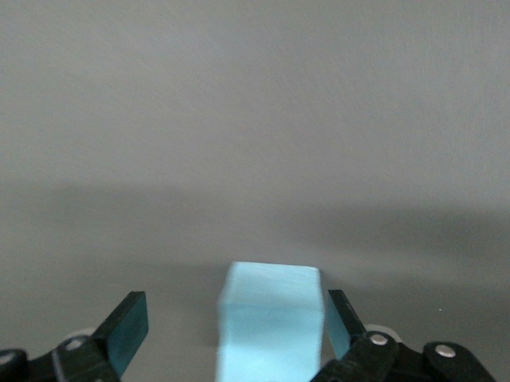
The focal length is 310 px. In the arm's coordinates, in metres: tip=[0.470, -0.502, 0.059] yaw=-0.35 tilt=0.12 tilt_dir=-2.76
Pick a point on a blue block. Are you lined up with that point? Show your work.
Blue block: at (269, 321)
Where the gripper would land: (251, 263)
Offset right in the image ≈ 0.016 m
Offset up in the image ≈ -0.018 m
Image right, in the arm's axes = (cos(yaw), sin(yaw)) = (cos(-0.35), sin(-0.35)) = (0.939, -0.343)
Image up, in the arm's axes = (-sin(yaw), cos(yaw)) = (0.343, 0.939)
Move = offset right × image right + offset up × image up = 0.016 × (0.939, -0.343) + (-0.018) × (0.343, 0.939) = (0.009, -0.022) m
Goal = tip + move = (0.470, -0.502) + (0.009, -0.022) = (0.479, -0.524) m
Length of the move = √(0.009² + (-0.022)²) = 0.024 m
Lined up (within 0.02 m)? 0.024 ≥ 0.02, so no
